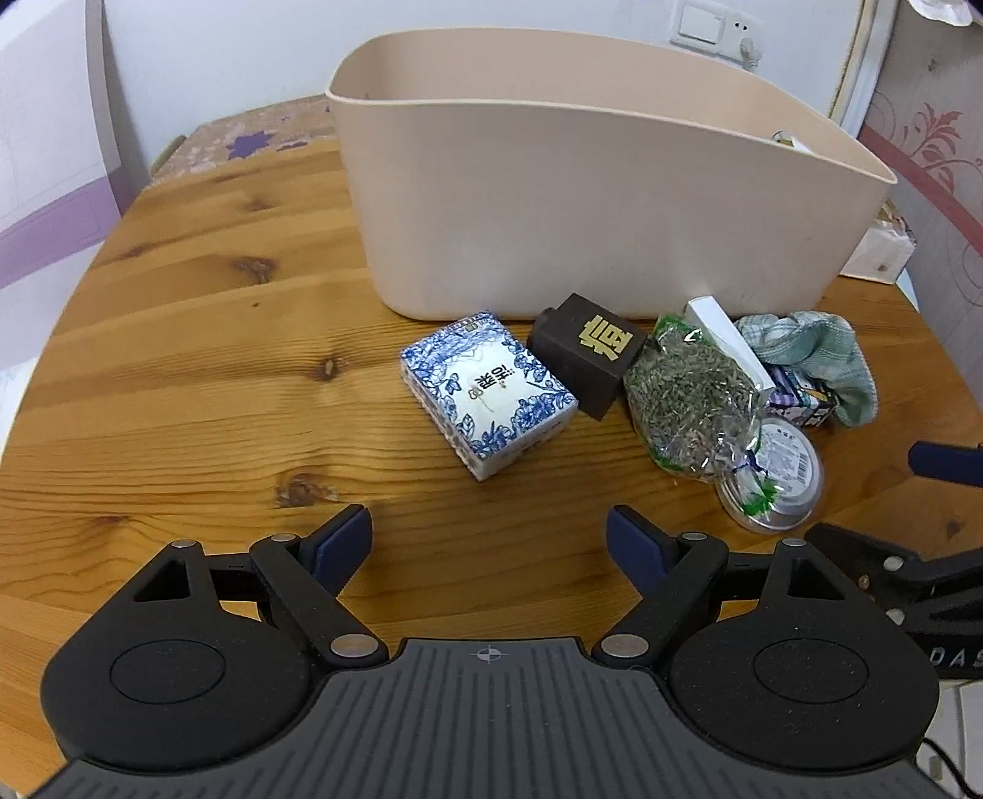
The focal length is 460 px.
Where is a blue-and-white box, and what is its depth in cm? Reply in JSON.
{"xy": [489, 391], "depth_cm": 17.6}
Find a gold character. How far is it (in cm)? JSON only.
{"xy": [587, 351], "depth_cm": 17.8}
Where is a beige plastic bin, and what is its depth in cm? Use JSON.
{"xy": [584, 197], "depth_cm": 15.5}
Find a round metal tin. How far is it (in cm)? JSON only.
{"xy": [775, 480], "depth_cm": 15.8}
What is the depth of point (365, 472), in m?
0.179
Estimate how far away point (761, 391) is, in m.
0.169
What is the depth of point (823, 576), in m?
0.071
